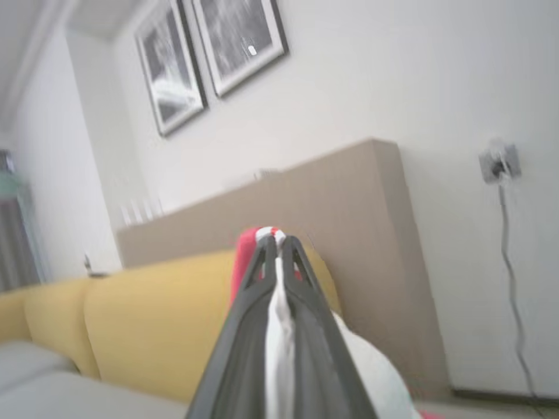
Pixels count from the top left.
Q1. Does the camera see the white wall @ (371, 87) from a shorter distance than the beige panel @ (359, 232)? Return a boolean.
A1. False

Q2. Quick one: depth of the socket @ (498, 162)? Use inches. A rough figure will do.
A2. 31in

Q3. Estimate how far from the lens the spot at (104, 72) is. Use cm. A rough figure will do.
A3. 180cm

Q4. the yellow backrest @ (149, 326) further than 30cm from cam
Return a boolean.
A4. True

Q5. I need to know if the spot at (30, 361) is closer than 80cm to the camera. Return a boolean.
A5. False

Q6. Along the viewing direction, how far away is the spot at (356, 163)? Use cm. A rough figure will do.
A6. 75cm

